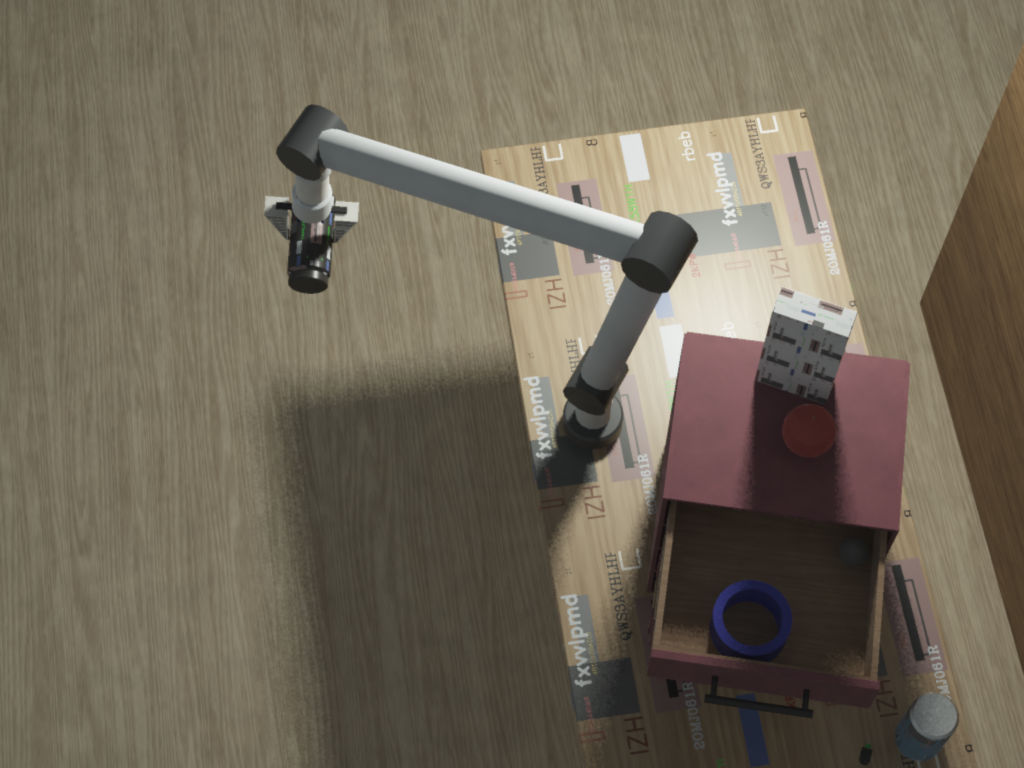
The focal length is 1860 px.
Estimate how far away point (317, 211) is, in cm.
263.7
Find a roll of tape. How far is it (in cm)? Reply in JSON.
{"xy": [760, 597], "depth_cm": 239.1}
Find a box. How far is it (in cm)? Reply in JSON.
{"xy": [804, 345], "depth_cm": 232.8}
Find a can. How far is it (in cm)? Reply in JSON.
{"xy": [926, 726], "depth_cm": 249.5}
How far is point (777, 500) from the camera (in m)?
2.384
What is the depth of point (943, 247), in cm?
360.3
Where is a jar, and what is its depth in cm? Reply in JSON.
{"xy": [310, 254], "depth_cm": 274.2}
